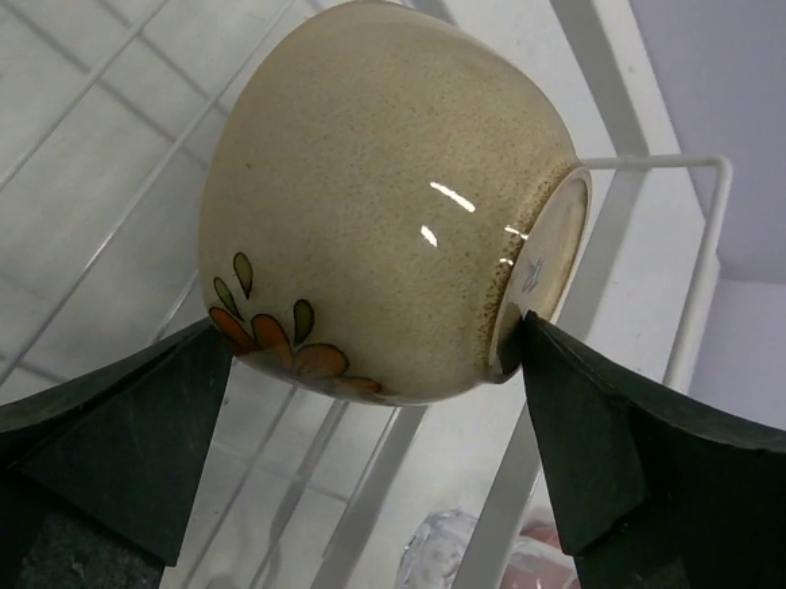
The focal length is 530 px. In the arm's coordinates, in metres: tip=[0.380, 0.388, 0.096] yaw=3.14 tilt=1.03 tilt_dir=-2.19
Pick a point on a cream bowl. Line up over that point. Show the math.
Cream bowl: pixel (382, 200)
Where the gripper would land: (373, 328)
Gap right in the picture ~ -0.027 m
Gap up in the picture ~ 0.035 m
Picture right, in the arm's axes = (cos(yaw), sin(yaw)) = (cos(3.14), sin(3.14)) = (-1.000, 0.002)
Picture up, in the arm's axes = (-sin(yaw), cos(yaw)) = (-0.002, -1.000)
Move = gap right * picture right + gap up * picture up = -0.027 * (-1.000, 0.002) + 0.035 * (-0.002, -1.000) = (0.027, -0.035) m
Target = tip + move = (0.380, 0.388) + (0.027, -0.035) = (0.407, 0.353) m
Distance to move = sqrt(0.027**2 + (-0.035)**2) = 0.044 m
Lined up before moving (within 0.02 m)? 0.044 >= 0.02, so no
